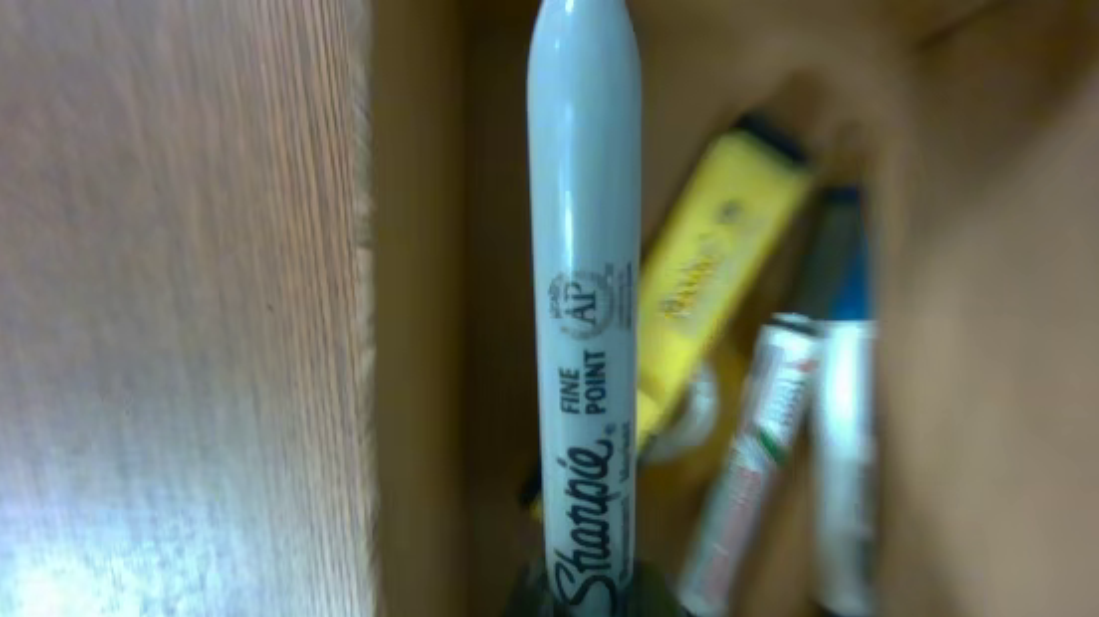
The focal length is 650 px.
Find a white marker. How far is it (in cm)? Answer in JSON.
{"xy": [586, 62], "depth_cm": 6.2}
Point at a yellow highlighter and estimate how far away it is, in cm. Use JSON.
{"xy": [749, 186], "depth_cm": 16.8}
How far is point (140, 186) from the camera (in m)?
0.184
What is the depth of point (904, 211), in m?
0.203
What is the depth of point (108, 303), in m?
0.189
